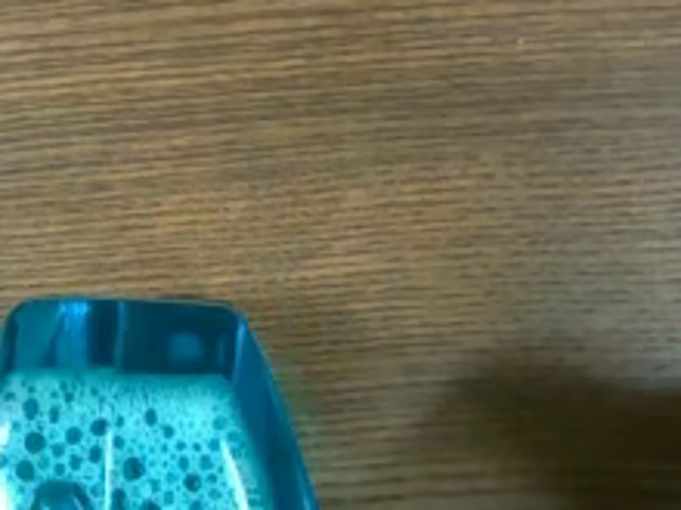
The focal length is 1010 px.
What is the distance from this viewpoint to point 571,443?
0.221 metres

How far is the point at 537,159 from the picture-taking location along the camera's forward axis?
0.223 meters

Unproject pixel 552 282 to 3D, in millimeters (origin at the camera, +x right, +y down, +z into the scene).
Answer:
(42, 6, 222)

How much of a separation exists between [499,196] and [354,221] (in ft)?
0.101

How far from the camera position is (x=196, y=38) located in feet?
0.703

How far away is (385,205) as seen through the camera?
0.715 ft

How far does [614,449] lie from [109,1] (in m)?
0.142

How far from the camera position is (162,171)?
212mm

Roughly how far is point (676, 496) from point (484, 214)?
0.070 metres

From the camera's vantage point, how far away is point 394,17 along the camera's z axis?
0.722 ft

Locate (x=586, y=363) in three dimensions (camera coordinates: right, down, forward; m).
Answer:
(0.049, 0.023, 0.222)

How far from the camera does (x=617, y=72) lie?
0.226 m

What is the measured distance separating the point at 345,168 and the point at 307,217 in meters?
0.013

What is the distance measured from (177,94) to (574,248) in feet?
0.292

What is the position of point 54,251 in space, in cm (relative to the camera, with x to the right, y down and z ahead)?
(-6.1, -0.1, 20.8)

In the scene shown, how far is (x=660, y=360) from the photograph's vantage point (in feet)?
0.736

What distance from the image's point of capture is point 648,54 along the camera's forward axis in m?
0.227
